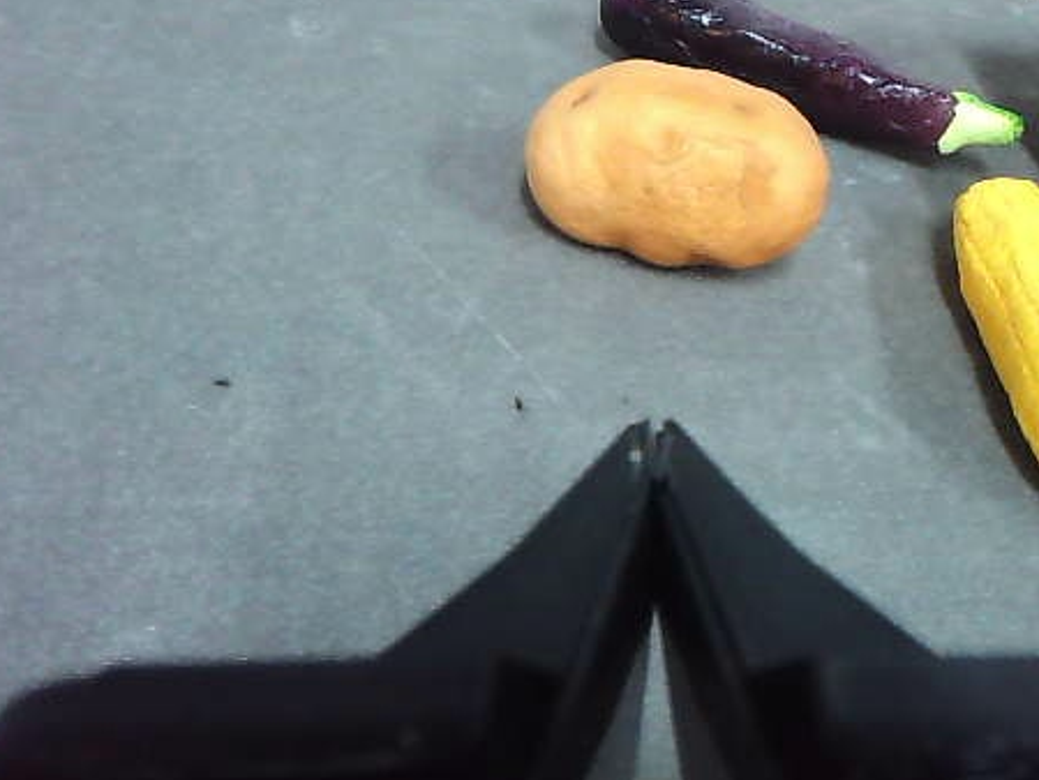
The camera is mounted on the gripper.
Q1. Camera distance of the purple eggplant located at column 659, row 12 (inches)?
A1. 16.1 inches

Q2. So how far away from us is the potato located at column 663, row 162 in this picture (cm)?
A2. 29.9 centimeters

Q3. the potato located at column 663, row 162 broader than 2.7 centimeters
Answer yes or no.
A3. Yes

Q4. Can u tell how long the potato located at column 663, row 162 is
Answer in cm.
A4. 9.2 centimeters

